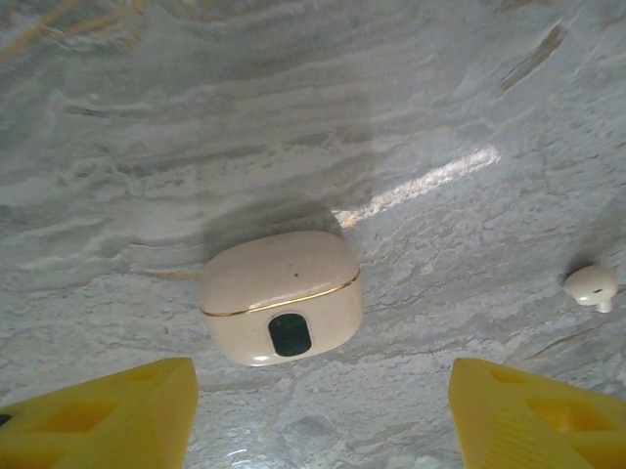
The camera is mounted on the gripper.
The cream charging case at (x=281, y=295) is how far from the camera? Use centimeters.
11.6 centimeters
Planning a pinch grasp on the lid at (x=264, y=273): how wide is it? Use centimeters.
2.1 centimeters
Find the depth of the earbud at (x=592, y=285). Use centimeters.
15.2 centimeters
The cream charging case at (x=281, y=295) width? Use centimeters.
5.1 centimeters
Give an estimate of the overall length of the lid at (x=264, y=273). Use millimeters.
49 millimeters
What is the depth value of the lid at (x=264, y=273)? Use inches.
4.6 inches
